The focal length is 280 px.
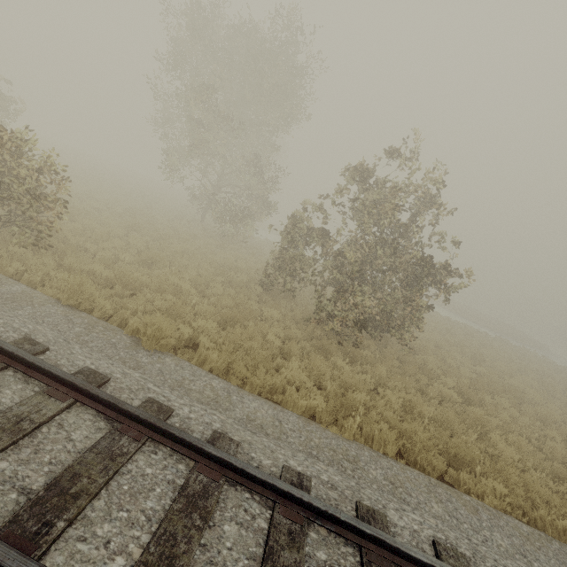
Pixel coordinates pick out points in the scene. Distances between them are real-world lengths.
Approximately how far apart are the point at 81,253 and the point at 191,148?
1028cm

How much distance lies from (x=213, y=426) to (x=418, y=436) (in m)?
4.43

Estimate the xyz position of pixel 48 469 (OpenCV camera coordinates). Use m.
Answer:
(-2.29, 1.81, 2.76)

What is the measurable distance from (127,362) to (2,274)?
4.15 meters

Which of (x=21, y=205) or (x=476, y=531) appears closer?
(x=476, y=531)

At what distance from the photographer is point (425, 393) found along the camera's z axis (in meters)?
9.16

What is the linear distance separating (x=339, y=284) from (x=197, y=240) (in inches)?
388

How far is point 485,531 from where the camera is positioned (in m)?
4.30

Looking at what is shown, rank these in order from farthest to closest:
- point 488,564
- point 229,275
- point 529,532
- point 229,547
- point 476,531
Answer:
point 229,275, point 529,532, point 476,531, point 488,564, point 229,547

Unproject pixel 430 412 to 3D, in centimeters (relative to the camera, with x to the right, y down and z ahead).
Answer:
(402, 353, 777)

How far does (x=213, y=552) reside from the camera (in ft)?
8.64

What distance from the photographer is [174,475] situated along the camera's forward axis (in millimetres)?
3164

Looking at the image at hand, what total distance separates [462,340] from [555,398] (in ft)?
16.1

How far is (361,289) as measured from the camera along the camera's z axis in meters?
10.3

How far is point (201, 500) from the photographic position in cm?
297

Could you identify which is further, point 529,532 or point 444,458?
point 444,458

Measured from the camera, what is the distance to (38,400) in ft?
10.9

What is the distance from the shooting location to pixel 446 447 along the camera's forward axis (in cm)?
662

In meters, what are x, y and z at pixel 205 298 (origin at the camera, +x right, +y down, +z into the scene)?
(-2.72, 0.51, 9.93)

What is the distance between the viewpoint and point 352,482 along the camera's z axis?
13.4 ft

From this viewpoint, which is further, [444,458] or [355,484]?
[444,458]

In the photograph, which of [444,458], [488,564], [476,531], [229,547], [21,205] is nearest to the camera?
[229,547]
